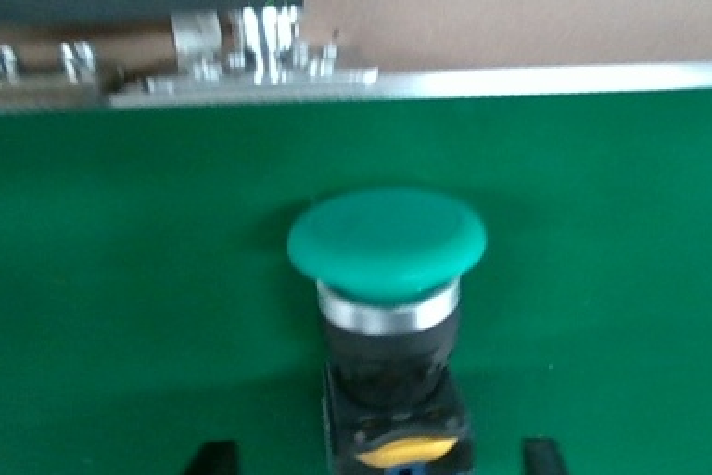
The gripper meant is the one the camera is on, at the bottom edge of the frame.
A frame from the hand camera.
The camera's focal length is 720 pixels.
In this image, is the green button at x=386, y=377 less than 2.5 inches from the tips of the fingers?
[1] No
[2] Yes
2
